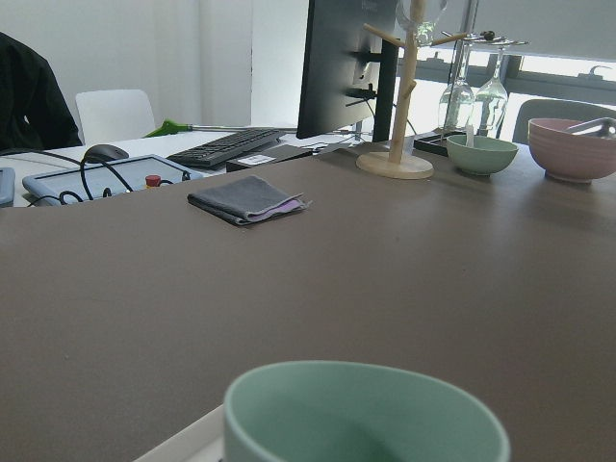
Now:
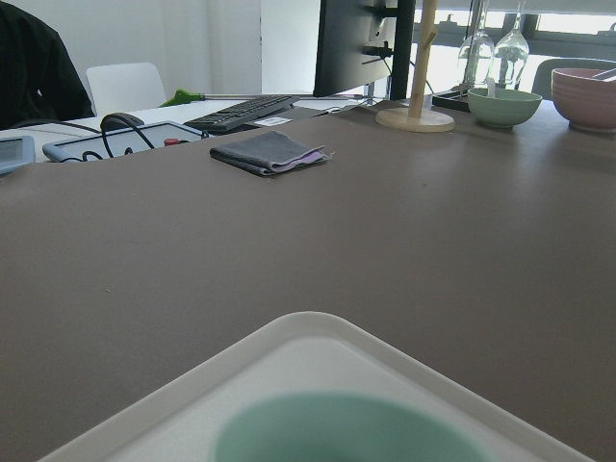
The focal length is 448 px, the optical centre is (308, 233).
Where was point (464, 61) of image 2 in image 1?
[445, 105]
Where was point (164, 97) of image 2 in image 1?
[153, 125]
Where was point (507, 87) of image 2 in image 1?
[488, 132]
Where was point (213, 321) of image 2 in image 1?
[171, 396]
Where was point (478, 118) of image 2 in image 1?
[456, 165]
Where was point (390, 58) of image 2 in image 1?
[373, 100]
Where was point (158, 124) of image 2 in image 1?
[142, 158]
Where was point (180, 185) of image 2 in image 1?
[154, 234]
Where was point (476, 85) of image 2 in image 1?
[457, 129]
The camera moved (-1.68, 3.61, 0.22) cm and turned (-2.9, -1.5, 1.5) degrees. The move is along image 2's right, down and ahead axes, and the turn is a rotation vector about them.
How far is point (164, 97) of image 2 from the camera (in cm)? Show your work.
In image 1: (153, 125)
Lens distortion: small
Corrected for the turn = (153, 125) rotated by (2.9, 1.5, -1.5) degrees = (161, 106)
Disparity in y = 106 - 97 = 9 px, too small to triangulate
Depth ~ 209.4 cm
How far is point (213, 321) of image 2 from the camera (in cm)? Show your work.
In image 1: (171, 396)
Lens distortion: small
Corrected for the turn = (171, 396) rotated by (2.9, 1.5, -1.5) degrees = (190, 373)
Disparity in y = 373 - 321 = 52 px
Pixels from centre = 373 - 233 = 140 px
Depth = (focal length * move down - pixels from centre * move ahead) / disparity = (448 * 3.61 - 140 * 0.22) / 52 = (1617.28 - 30.8) / 52 = 1586.48 / 52 = 30.5 cm
